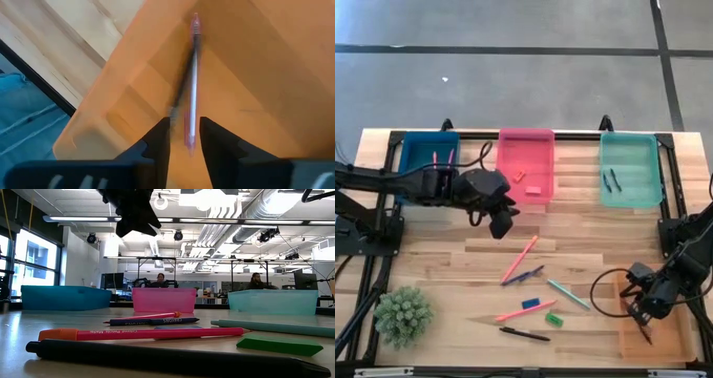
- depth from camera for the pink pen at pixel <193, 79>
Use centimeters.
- 16.0cm
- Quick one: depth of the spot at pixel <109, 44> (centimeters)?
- 17.2cm
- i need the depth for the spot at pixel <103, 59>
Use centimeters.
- 18.2cm
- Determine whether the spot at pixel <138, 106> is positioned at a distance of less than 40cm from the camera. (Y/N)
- Y
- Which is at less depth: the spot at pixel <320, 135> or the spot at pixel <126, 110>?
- the spot at pixel <320, 135>
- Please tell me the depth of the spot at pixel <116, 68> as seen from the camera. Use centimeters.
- 18.2cm
